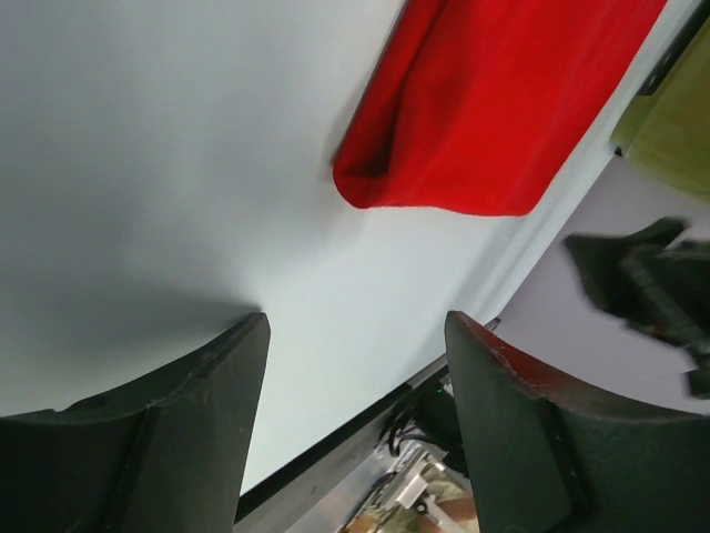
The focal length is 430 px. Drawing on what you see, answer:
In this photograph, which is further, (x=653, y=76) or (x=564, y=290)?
(x=564, y=290)

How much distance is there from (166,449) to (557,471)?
0.064 m

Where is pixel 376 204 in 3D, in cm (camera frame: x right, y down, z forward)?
(0.6, -2.0, 13.5)

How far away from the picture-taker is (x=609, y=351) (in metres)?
0.734

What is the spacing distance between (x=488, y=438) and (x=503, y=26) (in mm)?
116

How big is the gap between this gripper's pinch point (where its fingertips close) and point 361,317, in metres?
0.082

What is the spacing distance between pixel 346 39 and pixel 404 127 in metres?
0.033

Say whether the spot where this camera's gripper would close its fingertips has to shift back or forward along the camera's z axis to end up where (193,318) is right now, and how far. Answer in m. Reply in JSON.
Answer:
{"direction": "back", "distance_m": 0.028}

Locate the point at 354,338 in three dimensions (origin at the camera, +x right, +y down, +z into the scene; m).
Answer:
(-0.002, 0.038, 0.244)

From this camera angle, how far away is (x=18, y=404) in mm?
92

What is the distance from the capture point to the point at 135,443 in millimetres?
63

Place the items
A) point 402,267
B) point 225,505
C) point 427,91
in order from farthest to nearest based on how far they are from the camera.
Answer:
point 402,267 → point 427,91 → point 225,505

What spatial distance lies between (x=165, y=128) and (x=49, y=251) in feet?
0.099

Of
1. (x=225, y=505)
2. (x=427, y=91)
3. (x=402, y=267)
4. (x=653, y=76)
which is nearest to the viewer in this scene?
(x=225, y=505)

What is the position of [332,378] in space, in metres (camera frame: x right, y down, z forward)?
(-0.016, 0.064, 0.259)

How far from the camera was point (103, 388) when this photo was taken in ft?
0.358

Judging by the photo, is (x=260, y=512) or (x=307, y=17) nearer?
(x=307, y=17)

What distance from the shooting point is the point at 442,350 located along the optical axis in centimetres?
52.6

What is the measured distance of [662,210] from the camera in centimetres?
66.6

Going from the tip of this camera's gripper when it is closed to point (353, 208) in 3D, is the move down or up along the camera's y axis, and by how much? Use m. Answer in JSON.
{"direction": "up", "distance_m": 0.039}

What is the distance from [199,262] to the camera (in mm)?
108

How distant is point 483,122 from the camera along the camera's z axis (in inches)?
6.65

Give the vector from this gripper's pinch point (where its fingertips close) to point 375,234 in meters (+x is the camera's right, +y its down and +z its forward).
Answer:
(0.009, -0.032, 0.030)

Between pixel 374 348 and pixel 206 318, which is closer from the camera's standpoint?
pixel 206 318

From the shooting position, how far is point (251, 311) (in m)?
0.142

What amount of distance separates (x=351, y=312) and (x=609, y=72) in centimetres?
21.7

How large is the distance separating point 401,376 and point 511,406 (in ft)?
1.148
